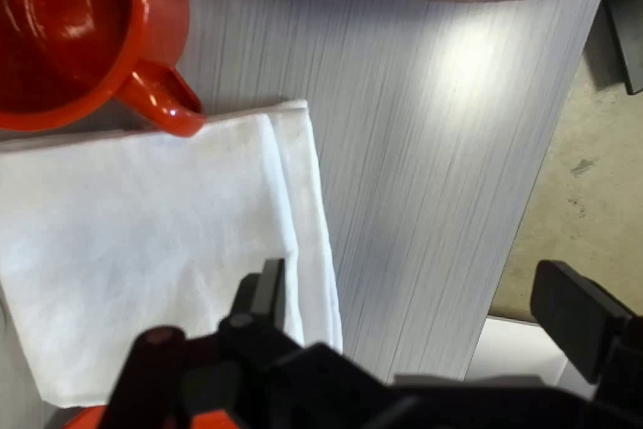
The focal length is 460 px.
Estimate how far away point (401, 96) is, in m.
0.224
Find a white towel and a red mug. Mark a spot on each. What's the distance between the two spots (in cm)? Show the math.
White towel: pixel (131, 219), depth: about 22.3 cm
Red mug: pixel (29, 59), depth: about 20.0 cm
Difference across the image: about 7.8 cm
Depth difference = 22.3 - 20.0 = 2.3 cm
Total distance = sqrt(difference across the image^2 + depth difference^2) = sqrt(7.8^2 + 2.3^2) = 8.1 cm
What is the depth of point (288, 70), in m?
0.220
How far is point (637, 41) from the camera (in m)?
1.025
